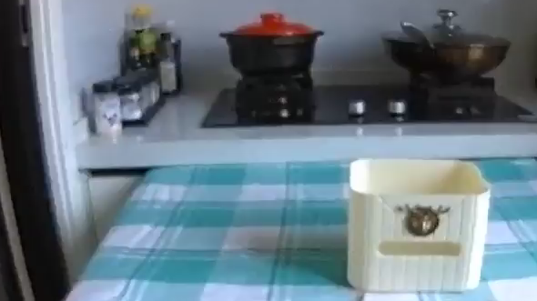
**What distance is the red-lidded pot from the camera at? (in meters)**
1.26

**Would you mind estimating how wide the cream utensil holder at (414, 215) is? (in meters)**
0.16

**Can I get the width of the red-lidded pot? (in meters)**
0.21

**Please report the distance between the lens and the stove at (258, 101). (in meters)**
1.29

